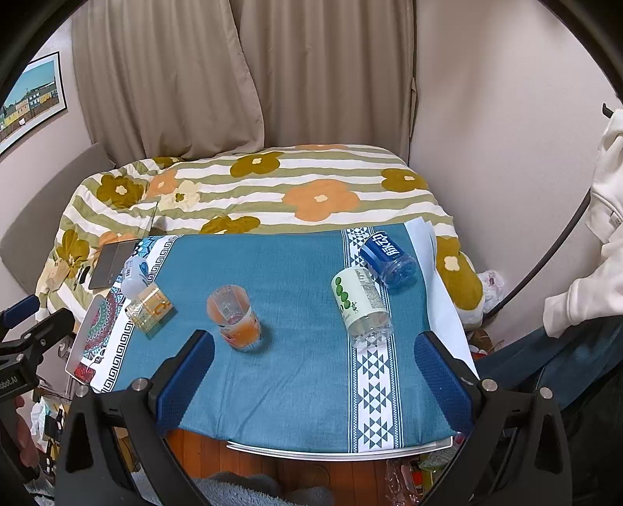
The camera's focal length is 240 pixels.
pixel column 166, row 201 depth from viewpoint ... 99.5 centimeters
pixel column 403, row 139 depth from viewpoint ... 127.0 centimeters
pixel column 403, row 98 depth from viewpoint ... 110.0 centimeters
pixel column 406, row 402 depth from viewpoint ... 26.7 centimeters
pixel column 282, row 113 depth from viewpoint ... 124.0 centimeters
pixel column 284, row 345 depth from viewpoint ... 33.9 centimeters
